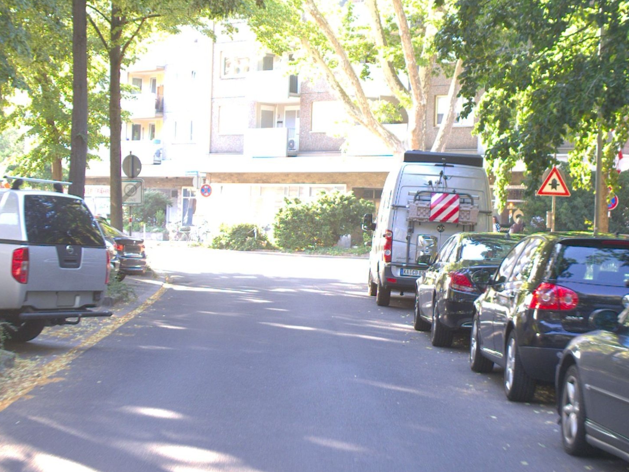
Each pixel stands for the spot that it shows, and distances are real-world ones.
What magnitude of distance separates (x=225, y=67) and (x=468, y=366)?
60808mm

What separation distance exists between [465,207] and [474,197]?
0.23 meters

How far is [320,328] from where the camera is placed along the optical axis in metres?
20.5

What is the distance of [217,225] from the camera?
7608 cm

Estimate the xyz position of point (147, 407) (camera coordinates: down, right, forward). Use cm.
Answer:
(134, -131, 1170)

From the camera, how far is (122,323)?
68.4 feet

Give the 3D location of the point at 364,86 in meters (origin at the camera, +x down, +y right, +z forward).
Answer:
(-6.71, 2.26, 67.46)

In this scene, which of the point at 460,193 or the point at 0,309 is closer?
the point at 0,309

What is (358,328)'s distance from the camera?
20.7m

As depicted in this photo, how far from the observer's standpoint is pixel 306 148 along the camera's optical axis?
7299cm

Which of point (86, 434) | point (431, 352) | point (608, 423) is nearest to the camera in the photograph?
point (608, 423)

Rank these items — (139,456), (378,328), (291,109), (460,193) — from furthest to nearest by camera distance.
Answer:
(291,109), (460,193), (378,328), (139,456)

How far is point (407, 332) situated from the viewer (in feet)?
67.7

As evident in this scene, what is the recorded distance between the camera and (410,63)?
59026 mm

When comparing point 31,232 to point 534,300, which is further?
point 31,232

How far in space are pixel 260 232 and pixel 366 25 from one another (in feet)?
37.8

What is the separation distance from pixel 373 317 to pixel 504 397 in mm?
10497

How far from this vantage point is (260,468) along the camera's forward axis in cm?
895

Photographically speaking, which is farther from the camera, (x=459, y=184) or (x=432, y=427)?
(x=459, y=184)

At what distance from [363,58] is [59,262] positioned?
43.7 metres

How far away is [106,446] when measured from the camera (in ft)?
32.2

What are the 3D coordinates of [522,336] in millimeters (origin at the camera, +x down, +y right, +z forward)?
(867, 1809, 12955)

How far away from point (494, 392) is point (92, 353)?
5.15 m
